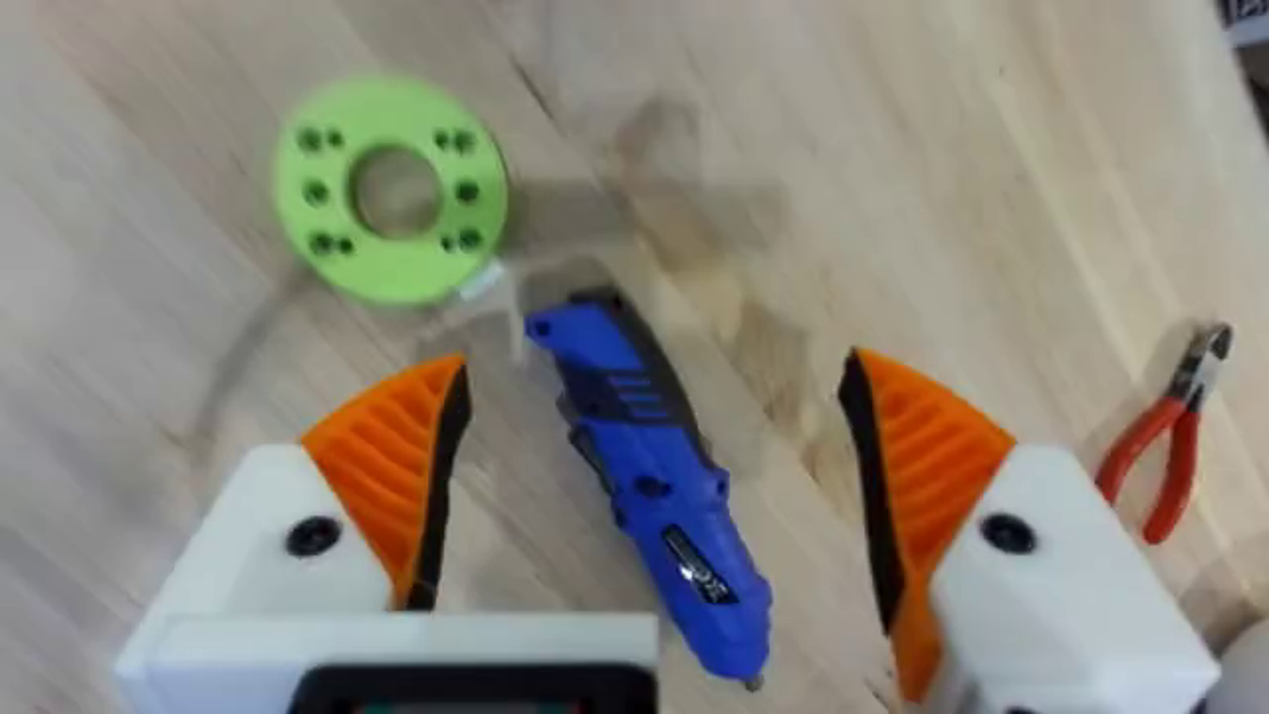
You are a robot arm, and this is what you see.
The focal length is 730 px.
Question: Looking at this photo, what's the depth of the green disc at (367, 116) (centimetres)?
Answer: Roughly 27.9 centimetres.

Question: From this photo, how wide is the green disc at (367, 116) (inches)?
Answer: Roughly 3.4 inches.

